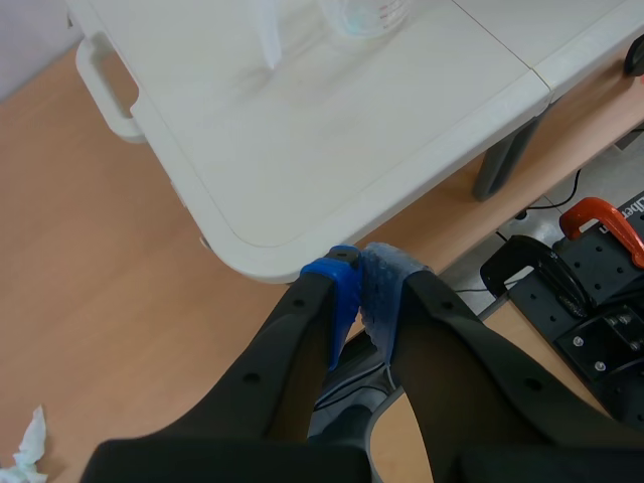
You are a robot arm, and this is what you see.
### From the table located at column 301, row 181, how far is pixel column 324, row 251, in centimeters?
5.8 centimeters

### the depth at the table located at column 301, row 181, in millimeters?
304 millimeters

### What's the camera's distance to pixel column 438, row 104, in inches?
11.7 inches

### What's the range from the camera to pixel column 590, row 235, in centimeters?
43.6 centimeters

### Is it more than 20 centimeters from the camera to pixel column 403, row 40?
yes

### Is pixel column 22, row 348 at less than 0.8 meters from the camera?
yes

